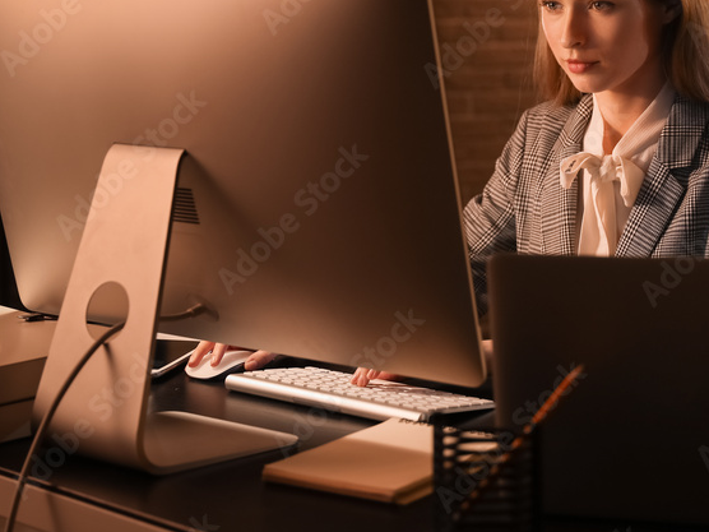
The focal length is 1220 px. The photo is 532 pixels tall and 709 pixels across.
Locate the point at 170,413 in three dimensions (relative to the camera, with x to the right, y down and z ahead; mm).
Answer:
(-181, 145, 1215)

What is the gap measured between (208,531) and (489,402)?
38 centimetres

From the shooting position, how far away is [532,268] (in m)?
0.88

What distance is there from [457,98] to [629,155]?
101 inches

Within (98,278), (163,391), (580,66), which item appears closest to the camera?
(98,278)

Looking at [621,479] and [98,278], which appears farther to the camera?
[98,278]

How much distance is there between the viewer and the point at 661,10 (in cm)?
165

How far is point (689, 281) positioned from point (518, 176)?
99 cm

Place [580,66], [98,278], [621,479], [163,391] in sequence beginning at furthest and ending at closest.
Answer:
[580,66] → [163,391] → [98,278] → [621,479]

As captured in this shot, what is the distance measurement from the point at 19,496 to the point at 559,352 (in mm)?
461

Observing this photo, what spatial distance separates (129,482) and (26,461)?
0.29 ft

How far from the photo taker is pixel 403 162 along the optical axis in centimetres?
93

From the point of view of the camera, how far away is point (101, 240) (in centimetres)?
109

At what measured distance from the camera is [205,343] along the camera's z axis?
140 centimetres

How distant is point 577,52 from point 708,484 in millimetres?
835

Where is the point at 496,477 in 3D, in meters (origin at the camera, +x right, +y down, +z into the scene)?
(0.10, 0.14, 0.83)

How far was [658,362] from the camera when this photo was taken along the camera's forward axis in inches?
34.2

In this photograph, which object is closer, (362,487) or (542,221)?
(362,487)

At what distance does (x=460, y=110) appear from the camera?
423 centimetres

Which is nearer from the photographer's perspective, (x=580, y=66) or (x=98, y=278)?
(x=98, y=278)

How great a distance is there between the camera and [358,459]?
1058 millimetres

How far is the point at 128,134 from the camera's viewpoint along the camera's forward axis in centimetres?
109

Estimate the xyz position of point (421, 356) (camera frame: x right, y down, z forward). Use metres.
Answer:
(0.06, 0.08, 1.02)
